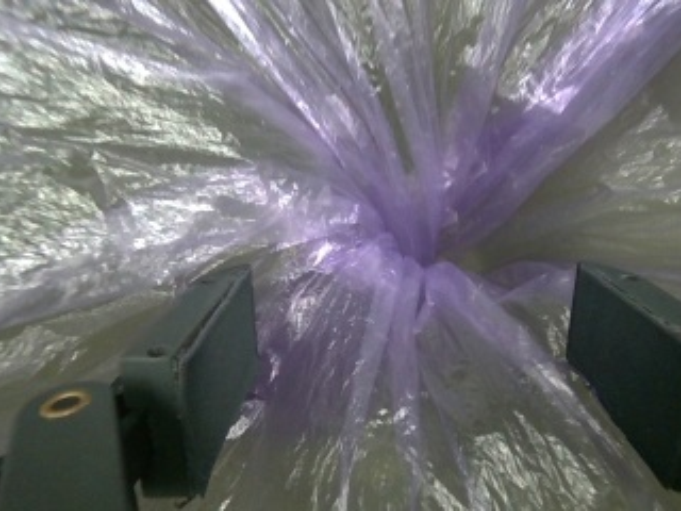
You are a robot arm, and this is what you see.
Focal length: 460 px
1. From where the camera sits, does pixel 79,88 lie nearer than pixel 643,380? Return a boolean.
false
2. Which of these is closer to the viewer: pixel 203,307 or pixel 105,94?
pixel 203,307
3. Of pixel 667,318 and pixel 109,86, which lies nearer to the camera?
pixel 667,318
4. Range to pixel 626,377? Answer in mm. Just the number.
79
